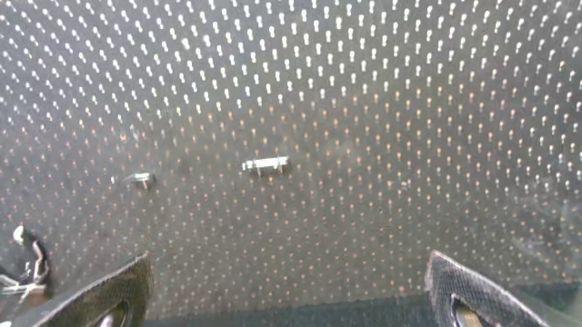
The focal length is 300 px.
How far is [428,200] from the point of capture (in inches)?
15.51

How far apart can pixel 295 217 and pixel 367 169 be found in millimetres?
116

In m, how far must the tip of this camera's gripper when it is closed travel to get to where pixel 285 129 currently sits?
0.283

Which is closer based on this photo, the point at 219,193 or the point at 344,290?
the point at 219,193

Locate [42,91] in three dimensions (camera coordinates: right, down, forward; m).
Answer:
(-0.306, -0.094, 0.367)

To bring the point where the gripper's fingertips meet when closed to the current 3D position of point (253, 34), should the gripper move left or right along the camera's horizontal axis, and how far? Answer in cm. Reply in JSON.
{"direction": "left", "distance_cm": 4.2}

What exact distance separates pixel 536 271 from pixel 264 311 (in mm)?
395

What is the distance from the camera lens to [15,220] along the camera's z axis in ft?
1.369

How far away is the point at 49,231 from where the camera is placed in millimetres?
422

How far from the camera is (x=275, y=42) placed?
0.343 metres

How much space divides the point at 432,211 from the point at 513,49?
0.214m

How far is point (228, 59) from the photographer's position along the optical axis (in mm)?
350

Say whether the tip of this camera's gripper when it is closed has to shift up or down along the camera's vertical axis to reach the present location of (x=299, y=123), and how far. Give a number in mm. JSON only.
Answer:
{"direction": "up", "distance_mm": 83}

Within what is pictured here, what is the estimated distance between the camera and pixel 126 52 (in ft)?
1.150

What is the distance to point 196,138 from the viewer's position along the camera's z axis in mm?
378

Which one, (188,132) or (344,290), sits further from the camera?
(344,290)

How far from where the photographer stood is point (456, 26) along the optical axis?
335 millimetres

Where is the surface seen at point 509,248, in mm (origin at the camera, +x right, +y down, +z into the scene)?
(307, 114, 411)

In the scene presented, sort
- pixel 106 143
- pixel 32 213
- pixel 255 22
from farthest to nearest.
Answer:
pixel 32 213
pixel 106 143
pixel 255 22

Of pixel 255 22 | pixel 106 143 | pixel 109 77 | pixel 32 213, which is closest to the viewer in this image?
pixel 255 22

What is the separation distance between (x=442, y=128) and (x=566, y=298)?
29.4cm

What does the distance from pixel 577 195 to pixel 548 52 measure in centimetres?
19.4

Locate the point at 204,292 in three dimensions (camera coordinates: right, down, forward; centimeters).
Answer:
(-12.7, 18.8, 44.4)

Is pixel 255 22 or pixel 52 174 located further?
pixel 52 174

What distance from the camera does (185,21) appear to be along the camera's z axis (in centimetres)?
33.9

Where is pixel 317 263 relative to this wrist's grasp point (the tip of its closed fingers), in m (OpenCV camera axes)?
(0.041, 0.109, 0.325)

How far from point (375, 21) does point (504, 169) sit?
250 millimetres
